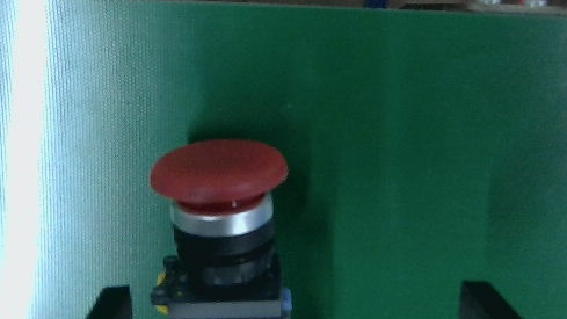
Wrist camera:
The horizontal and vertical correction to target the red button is 2.0 cm to the left and 4.1 cm up.
